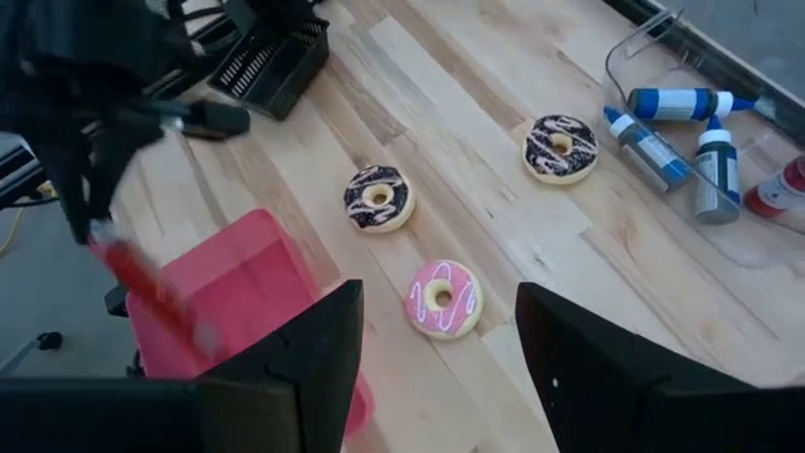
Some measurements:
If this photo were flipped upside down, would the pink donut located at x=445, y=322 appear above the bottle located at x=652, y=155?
Yes.
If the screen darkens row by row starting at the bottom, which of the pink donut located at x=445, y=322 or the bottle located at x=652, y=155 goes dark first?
The pink donut.
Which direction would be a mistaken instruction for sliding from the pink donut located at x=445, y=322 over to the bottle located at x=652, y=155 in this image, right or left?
Left.
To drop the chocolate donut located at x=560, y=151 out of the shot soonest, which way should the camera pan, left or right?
Left.
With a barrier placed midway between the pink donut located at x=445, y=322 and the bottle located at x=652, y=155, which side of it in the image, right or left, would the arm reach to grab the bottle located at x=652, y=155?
Right.
